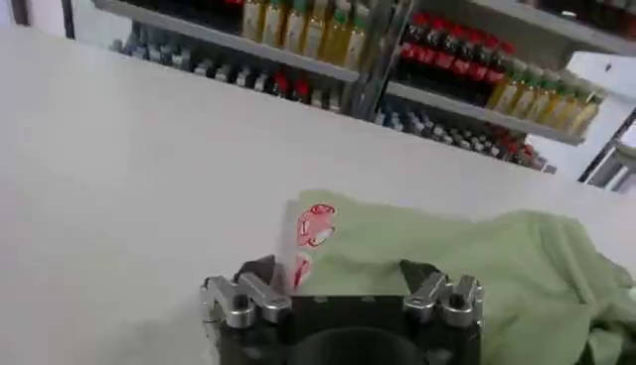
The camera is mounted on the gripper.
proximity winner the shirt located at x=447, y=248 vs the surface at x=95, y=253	the surface at x=95, y=253
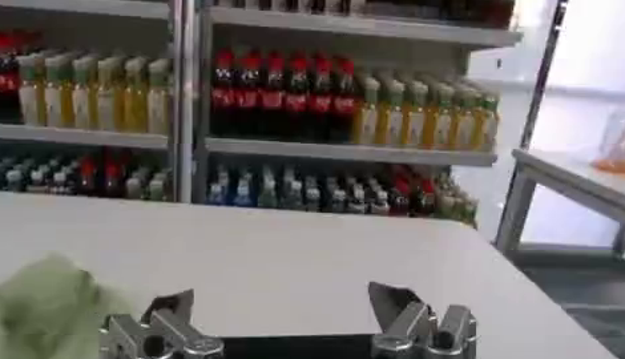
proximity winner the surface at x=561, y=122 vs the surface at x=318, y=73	the surface at x=318, y=73
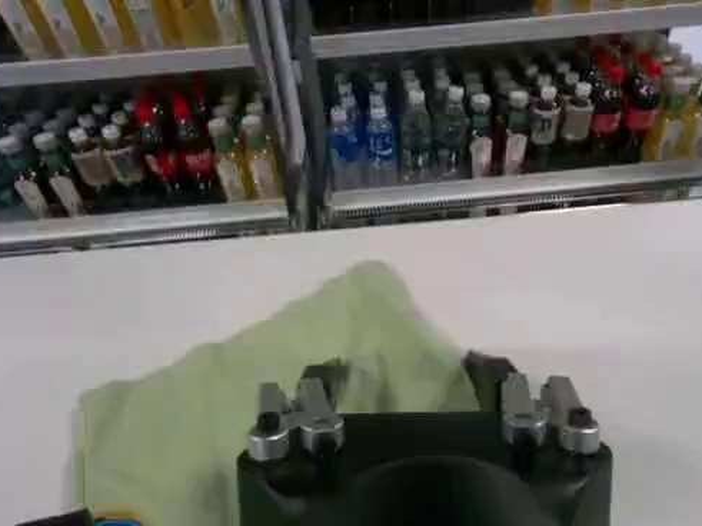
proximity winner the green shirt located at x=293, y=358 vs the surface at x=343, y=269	the green shirt located at x=293, y=358
